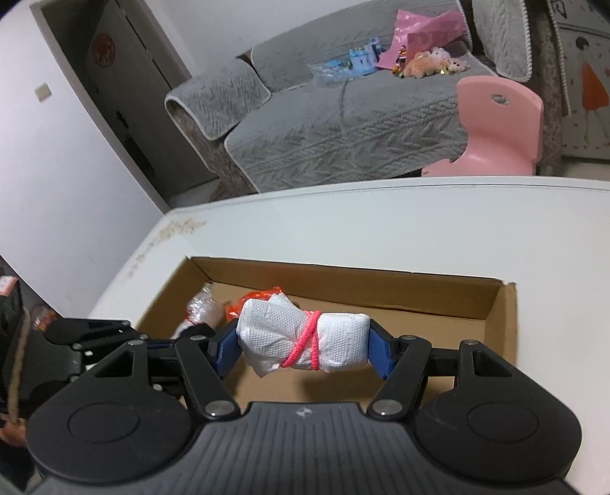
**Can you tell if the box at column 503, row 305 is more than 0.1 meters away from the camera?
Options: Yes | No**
Yes

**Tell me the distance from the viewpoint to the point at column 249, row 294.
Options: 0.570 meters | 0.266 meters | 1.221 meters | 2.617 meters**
0.266 meters

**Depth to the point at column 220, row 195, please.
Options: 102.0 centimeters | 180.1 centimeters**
180.1 centimeters

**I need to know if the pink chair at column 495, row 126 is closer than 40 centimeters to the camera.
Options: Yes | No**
No

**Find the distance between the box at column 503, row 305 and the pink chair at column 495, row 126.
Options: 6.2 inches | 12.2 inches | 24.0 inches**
24.0 inches

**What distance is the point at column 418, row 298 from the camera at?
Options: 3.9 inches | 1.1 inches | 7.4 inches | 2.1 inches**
7.4 inches

